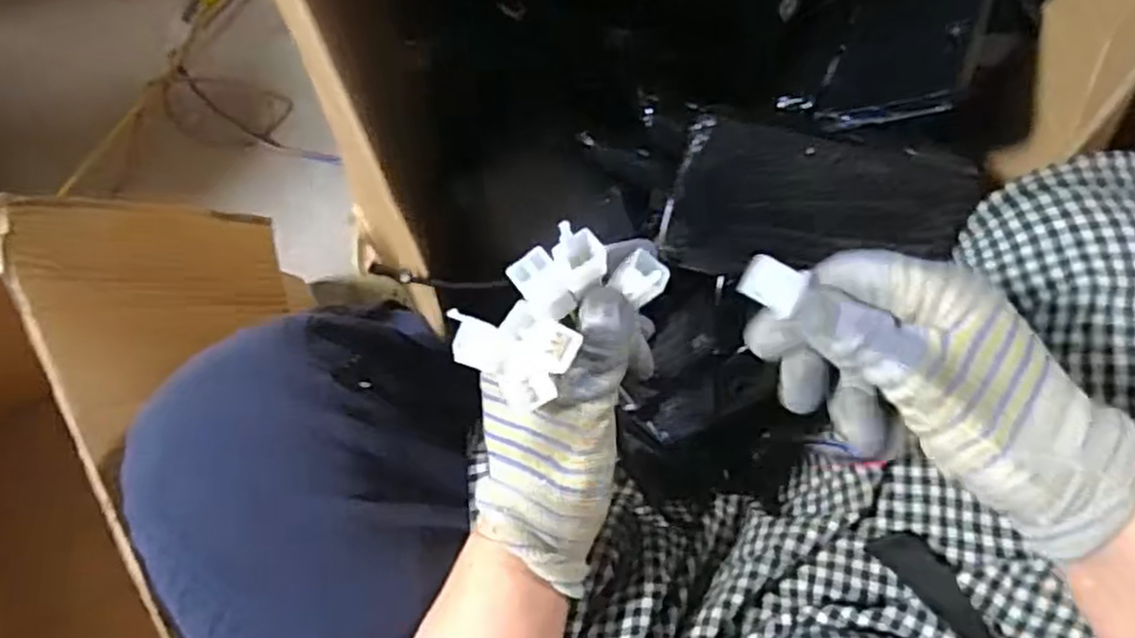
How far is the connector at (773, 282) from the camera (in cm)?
30.1
